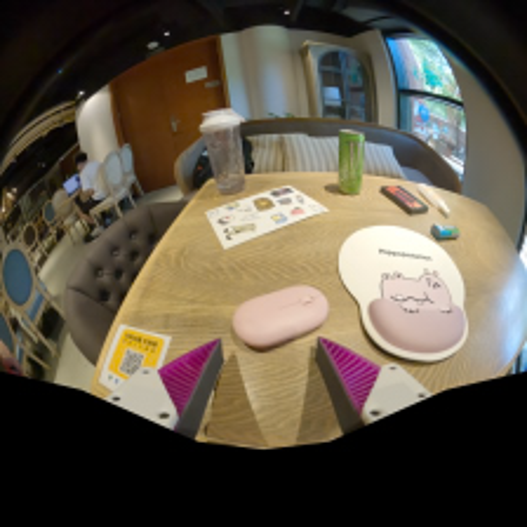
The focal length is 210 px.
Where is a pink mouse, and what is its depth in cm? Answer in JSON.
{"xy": [283, 316], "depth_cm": 21.4}
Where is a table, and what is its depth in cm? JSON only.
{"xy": [224, 278], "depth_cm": 28.6}
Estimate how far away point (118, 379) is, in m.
0.175
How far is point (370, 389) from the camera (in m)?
0.076
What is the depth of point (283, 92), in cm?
208.9
